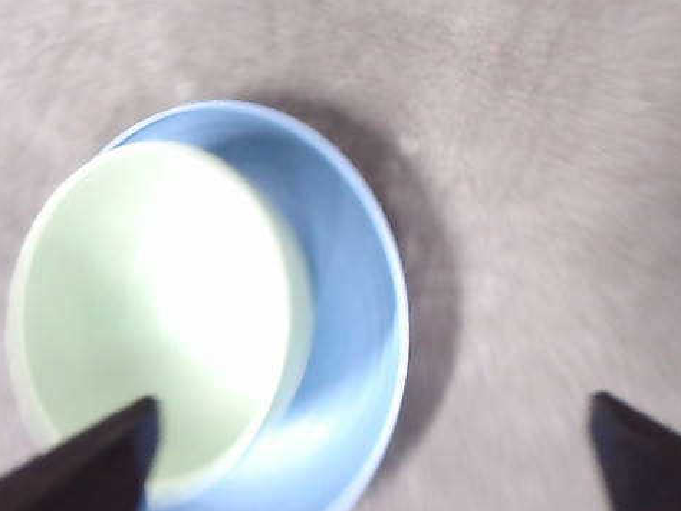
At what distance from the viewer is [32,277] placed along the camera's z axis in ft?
0.916

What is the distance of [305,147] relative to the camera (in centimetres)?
26.2

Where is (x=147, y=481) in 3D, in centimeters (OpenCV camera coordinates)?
(-3.5, 4.1, 11.8)

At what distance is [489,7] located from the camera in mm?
250

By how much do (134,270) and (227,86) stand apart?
9.5 centimetres

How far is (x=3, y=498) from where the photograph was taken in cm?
8.7

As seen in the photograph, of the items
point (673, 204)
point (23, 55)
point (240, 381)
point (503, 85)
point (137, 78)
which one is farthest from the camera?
point (23, 55)

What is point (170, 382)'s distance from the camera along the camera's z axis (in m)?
0.295

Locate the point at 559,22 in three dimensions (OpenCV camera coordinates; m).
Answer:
(0.081, -0.086, 0.237)

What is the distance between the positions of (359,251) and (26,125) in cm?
22.3

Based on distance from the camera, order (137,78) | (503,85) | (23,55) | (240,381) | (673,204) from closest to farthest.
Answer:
(673,204) < (503,85) < (240,381) < (137,78) < (23,55)

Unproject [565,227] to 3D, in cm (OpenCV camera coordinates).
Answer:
(8.2, -1.0, 23.3)

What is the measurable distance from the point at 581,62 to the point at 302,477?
196 millimetres

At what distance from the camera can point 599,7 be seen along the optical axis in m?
0.231

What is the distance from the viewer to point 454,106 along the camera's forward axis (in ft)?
0.834

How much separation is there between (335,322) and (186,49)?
15.6 centimetres

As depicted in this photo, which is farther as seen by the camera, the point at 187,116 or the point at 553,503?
the point at 187,116

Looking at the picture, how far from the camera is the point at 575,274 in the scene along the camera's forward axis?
0.755 ft

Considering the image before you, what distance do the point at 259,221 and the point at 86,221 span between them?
94mm

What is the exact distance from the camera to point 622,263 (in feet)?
0.733

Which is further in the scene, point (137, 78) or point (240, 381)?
point (137, 78)

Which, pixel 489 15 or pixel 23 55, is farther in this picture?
pixel 23 55

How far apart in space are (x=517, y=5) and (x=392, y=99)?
0.060 m
